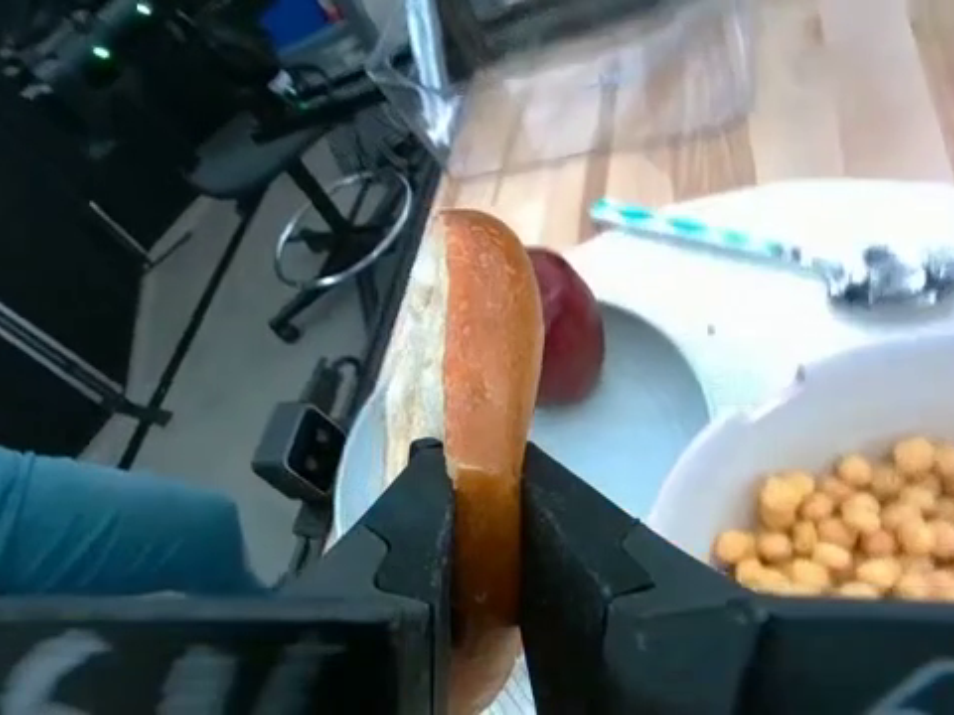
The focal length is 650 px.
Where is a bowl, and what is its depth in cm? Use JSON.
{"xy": [945, 386], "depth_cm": 19.2}
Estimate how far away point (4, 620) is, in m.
0.035
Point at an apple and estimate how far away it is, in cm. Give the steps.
Pixel: (569, 304)
Opposite edges: (564, 261), (572, 402)
Size in the image = √((572 - 564)² + (402 - 261)²) = 141 px
Actual size ≈ 6.7 cm
Depth = focal length × actual size / size in the image = 650 × 6.7 / 141 = 30.9 cm
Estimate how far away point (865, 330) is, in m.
0.300
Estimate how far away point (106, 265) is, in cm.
241.2
